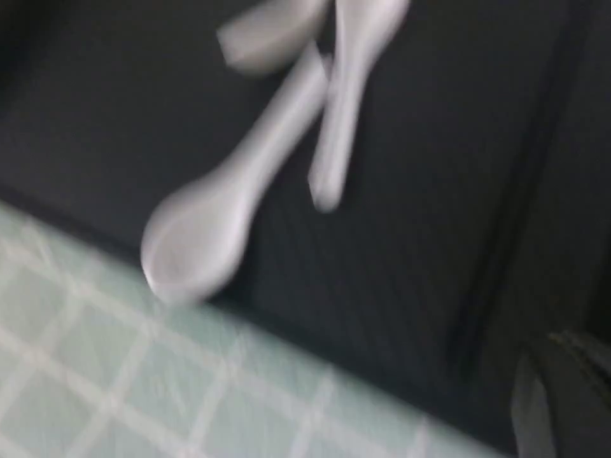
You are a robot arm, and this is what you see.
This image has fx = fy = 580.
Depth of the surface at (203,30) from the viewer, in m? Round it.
0.39
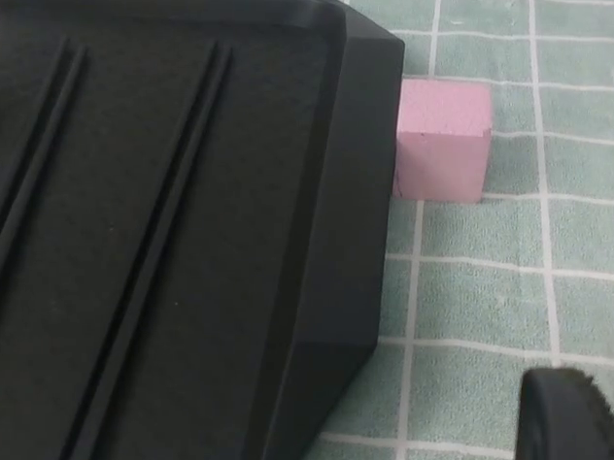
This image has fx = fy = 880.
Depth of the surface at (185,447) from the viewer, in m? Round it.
0.28
